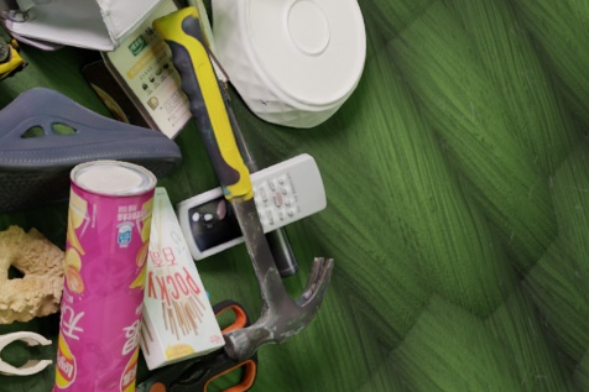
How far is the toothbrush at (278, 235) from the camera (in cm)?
111.4
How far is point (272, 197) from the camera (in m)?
1.08
